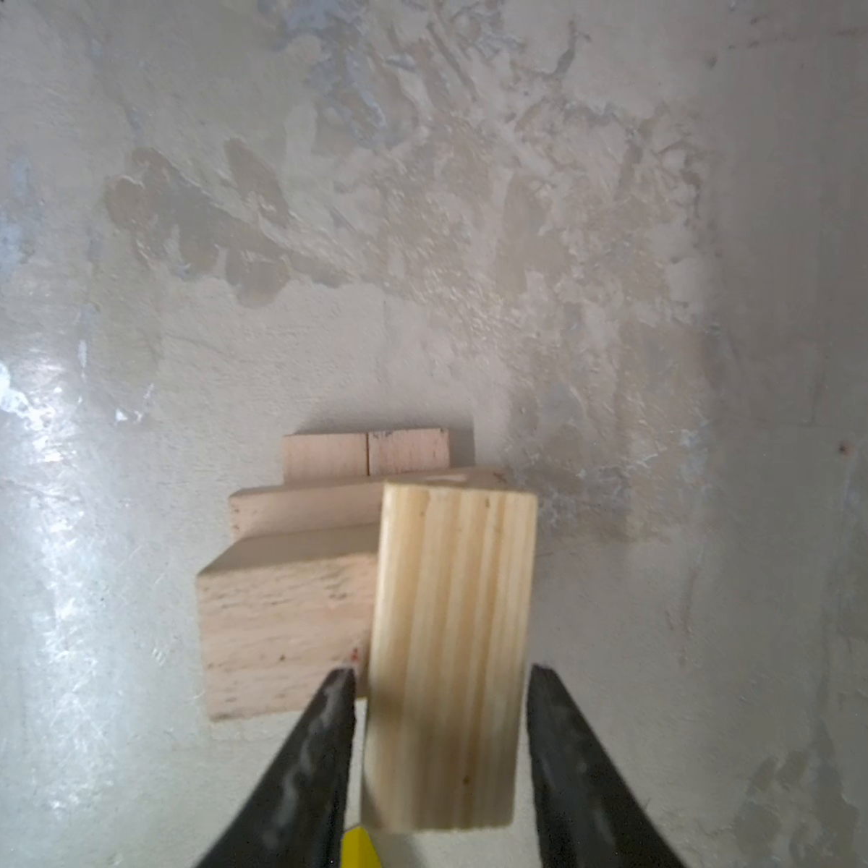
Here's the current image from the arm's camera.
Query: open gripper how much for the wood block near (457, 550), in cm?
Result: 2.7 centimeters
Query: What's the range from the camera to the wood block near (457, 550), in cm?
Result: 8.6 centimeters
